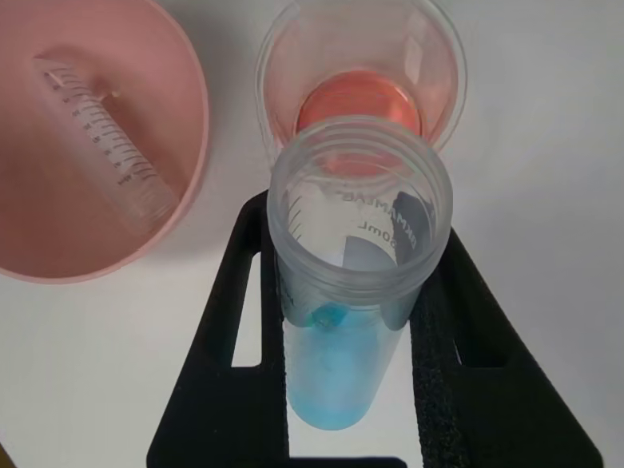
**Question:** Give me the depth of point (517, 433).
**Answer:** ~0.069 metres.

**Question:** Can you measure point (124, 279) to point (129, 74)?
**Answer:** ~0.124 metres.

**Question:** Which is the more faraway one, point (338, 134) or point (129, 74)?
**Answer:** Point (129, 74).

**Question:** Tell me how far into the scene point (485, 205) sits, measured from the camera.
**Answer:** ~0.299 metres.

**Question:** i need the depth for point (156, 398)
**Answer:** ~0.315 metres.

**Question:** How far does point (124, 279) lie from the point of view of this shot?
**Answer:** ~0.318 metres.

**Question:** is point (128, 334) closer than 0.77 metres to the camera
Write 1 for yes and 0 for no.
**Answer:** 1

